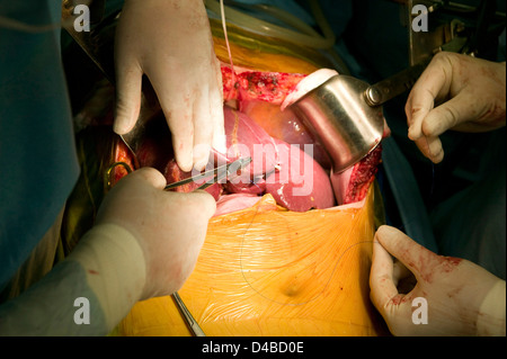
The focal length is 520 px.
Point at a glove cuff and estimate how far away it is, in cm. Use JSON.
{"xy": [113, 269], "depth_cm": 42.5}
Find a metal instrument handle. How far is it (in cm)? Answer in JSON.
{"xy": [394, 84], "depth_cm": 57.9}
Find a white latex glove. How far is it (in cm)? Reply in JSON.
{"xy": [160, 226], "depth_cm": 47.3}
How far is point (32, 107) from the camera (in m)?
0.439
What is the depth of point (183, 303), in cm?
51.5
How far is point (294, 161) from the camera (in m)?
0.638
